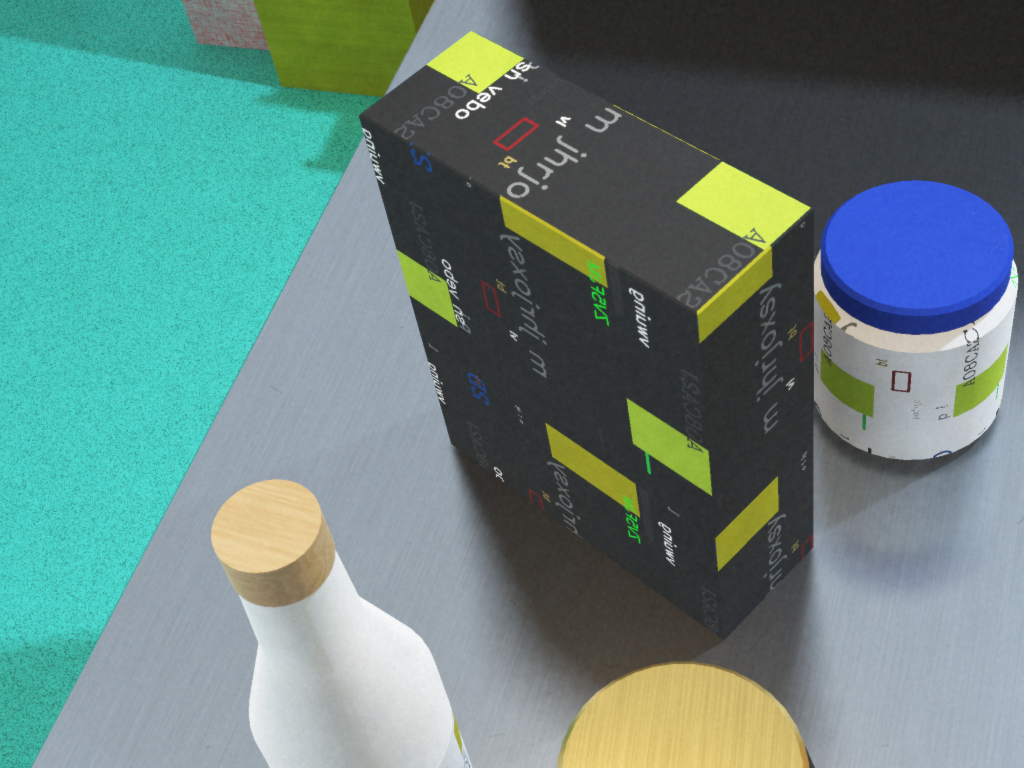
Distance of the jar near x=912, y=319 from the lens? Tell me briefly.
Depth: 62.2cm.

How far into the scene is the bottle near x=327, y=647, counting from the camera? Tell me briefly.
About 45.2cm from the camera.

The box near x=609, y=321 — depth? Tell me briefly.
Looks like 54.4cm.

